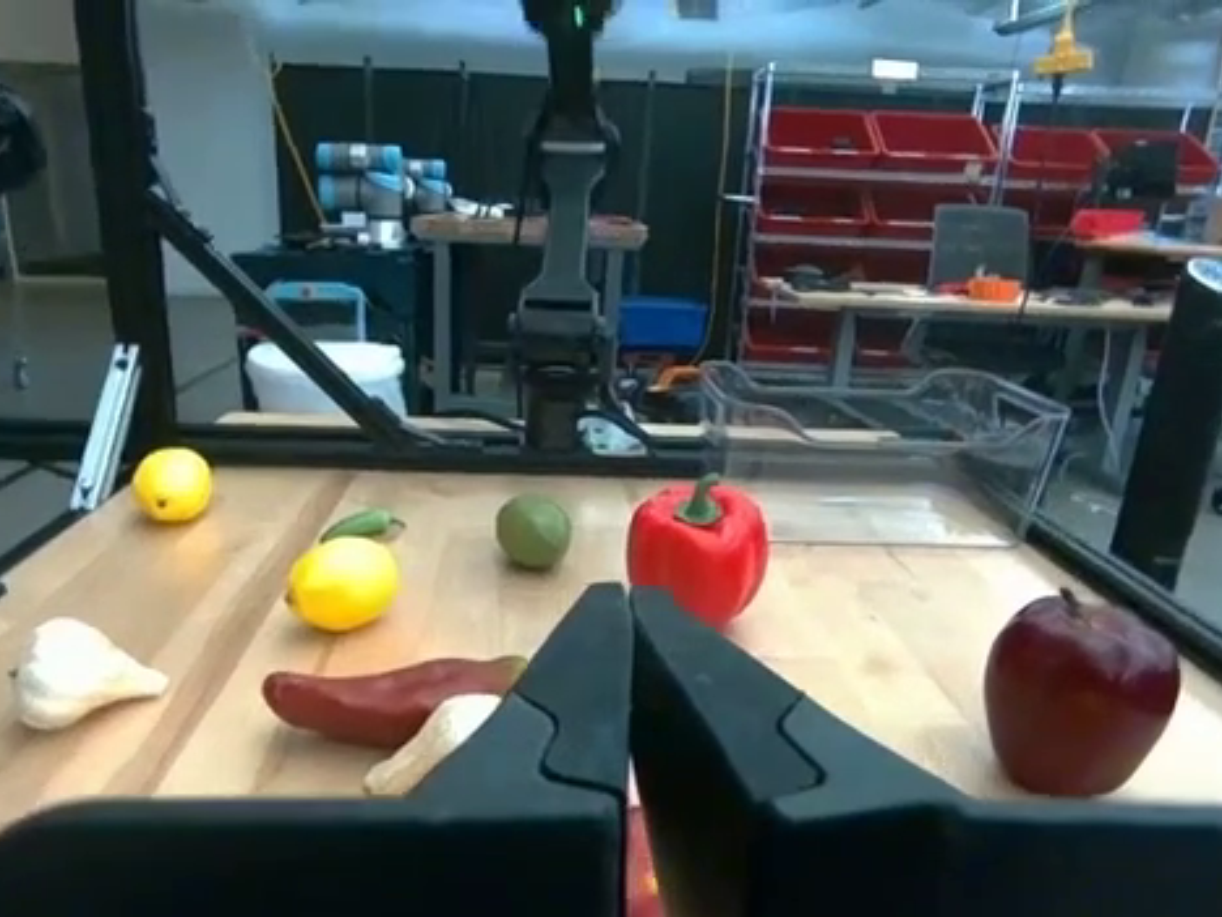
* **the lemon near (343, 578) width across:** 0.06 meters.
* **the apple near (1084, 667) camera range:** 0.34 meters.
* **the red pepper near (695, 526) depth value:** 0.48 meters.
